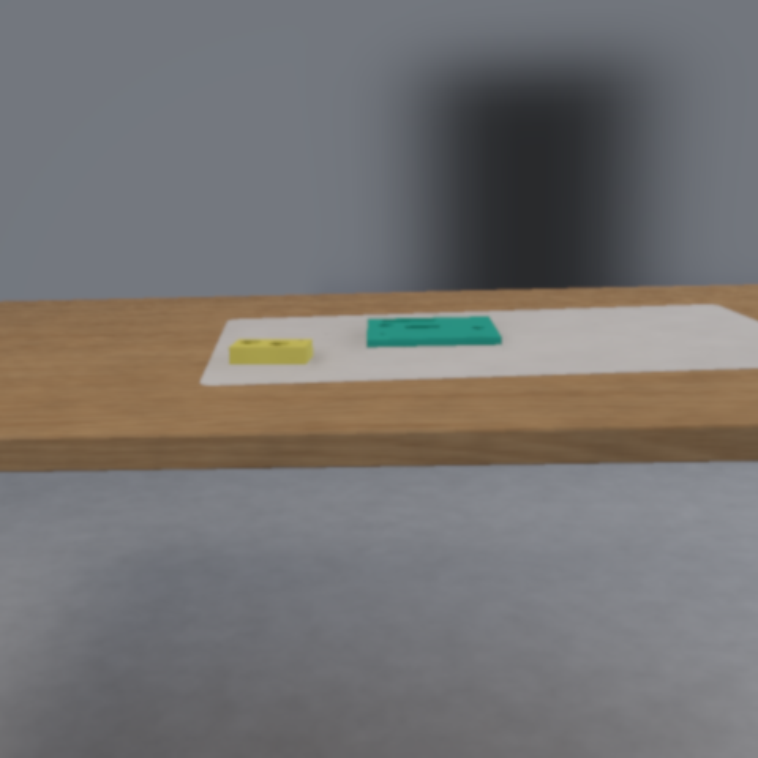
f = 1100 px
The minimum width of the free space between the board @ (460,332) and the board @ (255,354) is 7 centimeters.
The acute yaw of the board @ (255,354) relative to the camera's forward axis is 84 degrees.
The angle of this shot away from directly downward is 78 degrees.
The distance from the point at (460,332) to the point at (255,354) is 24 centimeters.
